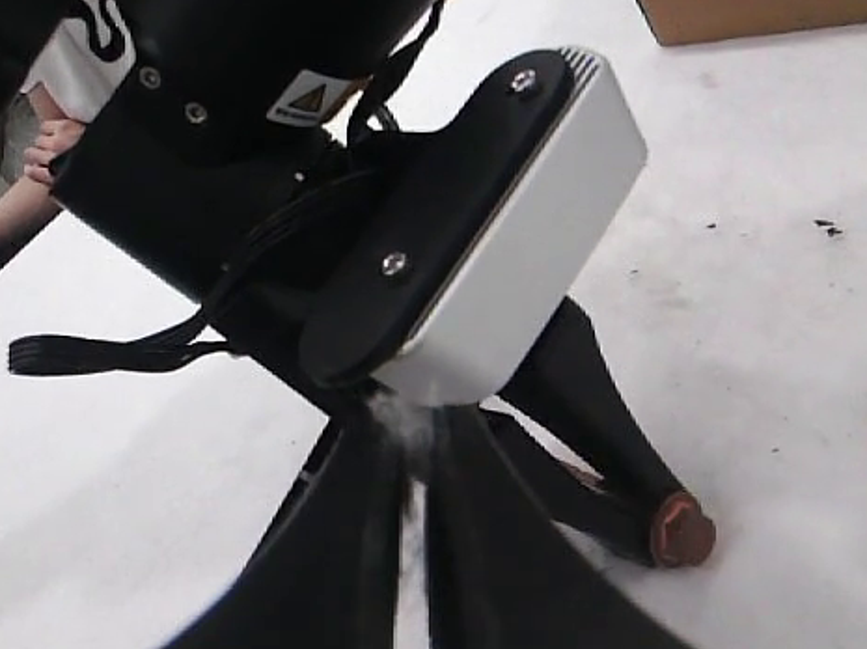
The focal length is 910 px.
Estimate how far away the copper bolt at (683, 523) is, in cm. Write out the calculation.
Physical size ≈ 1.9 cm
Endpoints: (683, 493), (683, 566)
Apparent size = 566 - 493 = 73 px
Depth = focal length * physical size / apparent size = 910 * 1.9 / 73 = 23.7 cm
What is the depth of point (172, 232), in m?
0.20
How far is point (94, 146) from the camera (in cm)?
20.0
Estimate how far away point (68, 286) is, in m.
0.61
